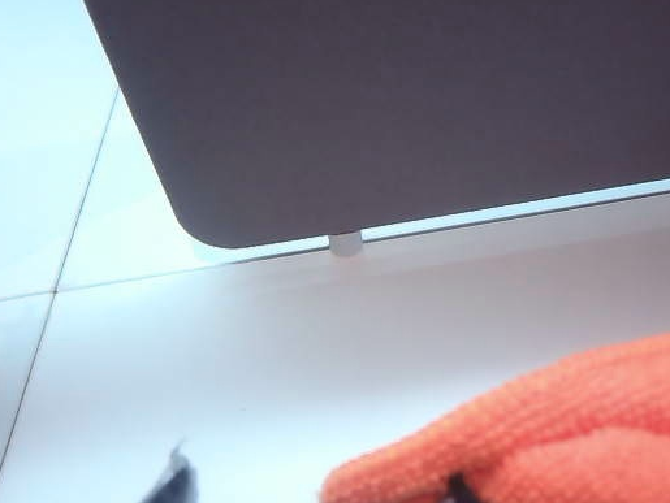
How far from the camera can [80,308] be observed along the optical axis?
40.0 centimetres

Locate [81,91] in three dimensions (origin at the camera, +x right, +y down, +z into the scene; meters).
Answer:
(-0.259, -0.164, 0.627)

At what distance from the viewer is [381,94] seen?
1.055 ft

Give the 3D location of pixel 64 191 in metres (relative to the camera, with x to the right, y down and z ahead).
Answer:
(-0.220, -0.049, 0.500)

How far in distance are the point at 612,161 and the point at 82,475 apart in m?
0.356

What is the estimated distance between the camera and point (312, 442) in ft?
1.011

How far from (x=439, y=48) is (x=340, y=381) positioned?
0.618 feet

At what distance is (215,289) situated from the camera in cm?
39.8

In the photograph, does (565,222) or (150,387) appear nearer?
(150,387)

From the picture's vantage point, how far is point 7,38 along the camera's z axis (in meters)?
0.755

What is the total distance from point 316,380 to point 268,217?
10.7 cm

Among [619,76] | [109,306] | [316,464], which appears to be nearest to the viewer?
[316,464]

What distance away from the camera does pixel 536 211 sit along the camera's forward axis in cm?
40.8

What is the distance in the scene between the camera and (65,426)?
336 millimetres

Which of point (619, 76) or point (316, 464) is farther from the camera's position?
point (619, 76)

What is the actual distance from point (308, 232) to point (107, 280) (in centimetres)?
14.6

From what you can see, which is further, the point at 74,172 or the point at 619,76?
the point at 74,172

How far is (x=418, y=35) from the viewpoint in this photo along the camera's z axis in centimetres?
30.0

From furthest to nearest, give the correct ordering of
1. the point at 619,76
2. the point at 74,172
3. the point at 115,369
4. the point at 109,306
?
the point at 74,172, the point at 109,306, the point at 115,369, the point at 619,76

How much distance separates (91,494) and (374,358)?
160 mm

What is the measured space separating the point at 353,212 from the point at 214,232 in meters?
0.089

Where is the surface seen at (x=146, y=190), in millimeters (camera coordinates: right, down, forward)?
(-151, -49, 488)

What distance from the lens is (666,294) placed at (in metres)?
0.347
